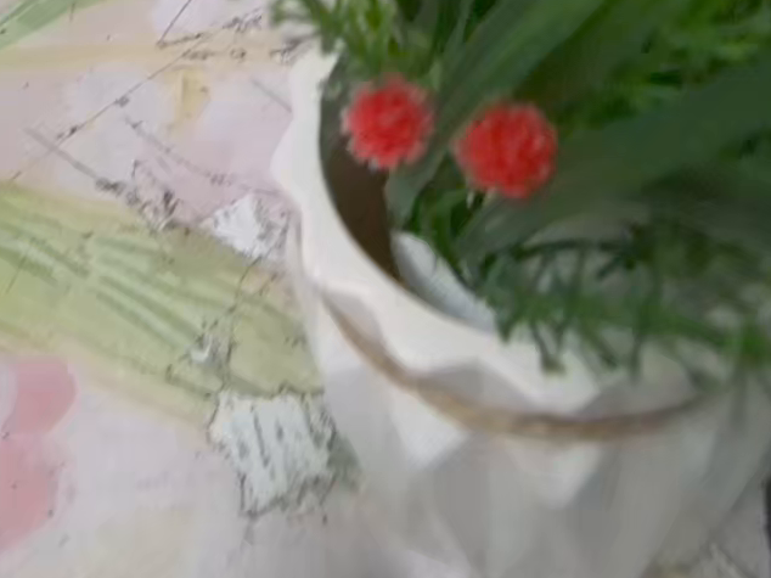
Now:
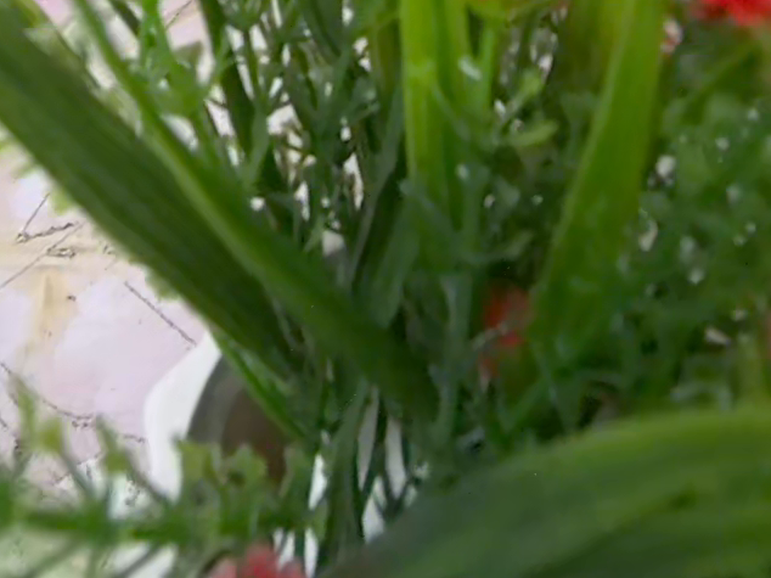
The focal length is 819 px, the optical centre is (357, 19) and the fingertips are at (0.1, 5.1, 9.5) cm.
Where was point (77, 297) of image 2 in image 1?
[209, 89]
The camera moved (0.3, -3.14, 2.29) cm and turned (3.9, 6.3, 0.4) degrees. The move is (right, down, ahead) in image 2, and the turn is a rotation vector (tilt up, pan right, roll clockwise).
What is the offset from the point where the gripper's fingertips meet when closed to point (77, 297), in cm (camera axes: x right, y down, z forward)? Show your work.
In image 1: (209, 89)
Lens distortion: small, but non-square pixels can throw off triangulation
Depth ≈ 21.3 cm
Right of the camera ≈ -7.3 cm
Down from the camera ≈ 6.7 cm
From the fingertips = (right, down, depth) − fingertips = (-7.3, 6.7, 21.3) − (0.1, 5.1, 9.5) = (-7.4, 1.6, 11.8) cm
Between the fingers? no
